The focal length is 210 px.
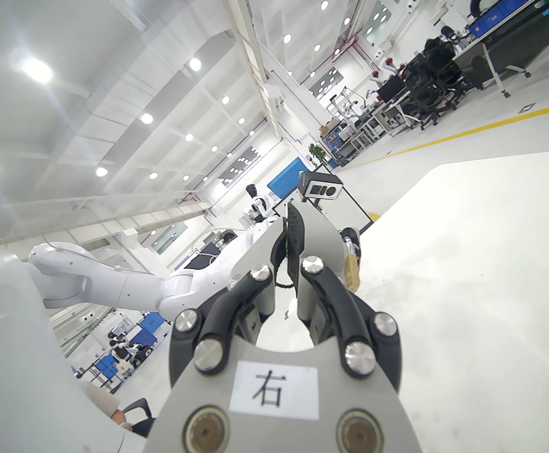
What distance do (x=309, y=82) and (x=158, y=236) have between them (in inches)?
260.68

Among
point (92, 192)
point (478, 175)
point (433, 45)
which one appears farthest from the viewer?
point (92, 192)

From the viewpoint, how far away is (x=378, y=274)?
0.41m

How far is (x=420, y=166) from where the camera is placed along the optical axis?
2475 mm

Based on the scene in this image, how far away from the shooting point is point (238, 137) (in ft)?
21.05

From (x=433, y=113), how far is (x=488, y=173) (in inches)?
164.19

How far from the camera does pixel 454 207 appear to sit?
14.82 inches

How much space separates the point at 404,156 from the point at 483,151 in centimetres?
158.2

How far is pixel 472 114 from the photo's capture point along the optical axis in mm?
2429

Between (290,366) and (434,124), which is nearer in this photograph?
(290,366)

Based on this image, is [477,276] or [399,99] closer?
[477,276]

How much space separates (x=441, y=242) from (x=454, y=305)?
13.1 cm

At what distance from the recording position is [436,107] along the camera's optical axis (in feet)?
11.49

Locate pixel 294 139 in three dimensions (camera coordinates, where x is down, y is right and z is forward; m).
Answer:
(-2.408, 0.586, 6.280)

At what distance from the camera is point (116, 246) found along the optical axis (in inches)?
189.76

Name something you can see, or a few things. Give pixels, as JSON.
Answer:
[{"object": "padlock", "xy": [351, 267]}]

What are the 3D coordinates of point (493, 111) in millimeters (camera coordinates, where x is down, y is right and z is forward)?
(-1163, 2395, 2045)

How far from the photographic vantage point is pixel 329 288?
7.7cm
